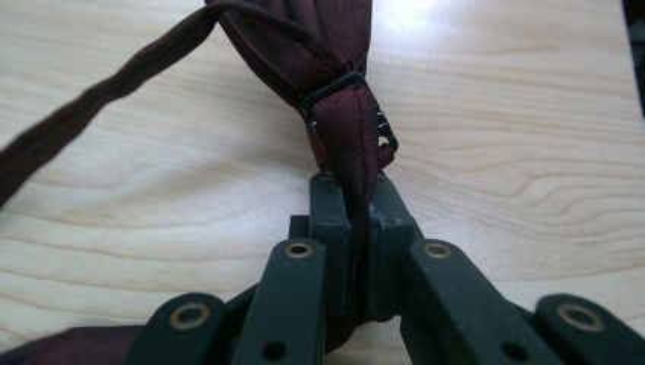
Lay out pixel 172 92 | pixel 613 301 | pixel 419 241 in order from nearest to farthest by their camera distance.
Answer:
pixel 419 241
pixel 613 301
pixel 172 92

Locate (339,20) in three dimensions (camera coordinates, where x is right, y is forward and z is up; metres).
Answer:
(0.005, 0.089, 0.044)

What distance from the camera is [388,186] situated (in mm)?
95

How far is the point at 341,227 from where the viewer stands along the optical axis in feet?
0.247

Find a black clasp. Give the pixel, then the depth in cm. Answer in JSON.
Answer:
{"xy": [335, 87], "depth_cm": 8.8}

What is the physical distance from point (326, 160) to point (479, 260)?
70 mm

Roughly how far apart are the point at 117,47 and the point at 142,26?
0.016 m

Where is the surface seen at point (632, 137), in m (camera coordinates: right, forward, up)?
(0.131, 0.139, 0.019)

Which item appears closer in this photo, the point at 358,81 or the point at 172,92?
the point at 358,81

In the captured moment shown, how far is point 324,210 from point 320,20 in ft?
0.167

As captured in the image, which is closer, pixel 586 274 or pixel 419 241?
pixel 419 241

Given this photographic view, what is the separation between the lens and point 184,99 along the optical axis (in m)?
0.142

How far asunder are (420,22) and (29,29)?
186 millimetres

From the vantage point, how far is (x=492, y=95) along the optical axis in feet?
0.478

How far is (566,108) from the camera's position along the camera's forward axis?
14.3 cm

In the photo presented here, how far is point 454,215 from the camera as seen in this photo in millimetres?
126

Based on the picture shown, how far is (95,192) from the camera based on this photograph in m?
0.127

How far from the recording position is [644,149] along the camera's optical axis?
0.448ft
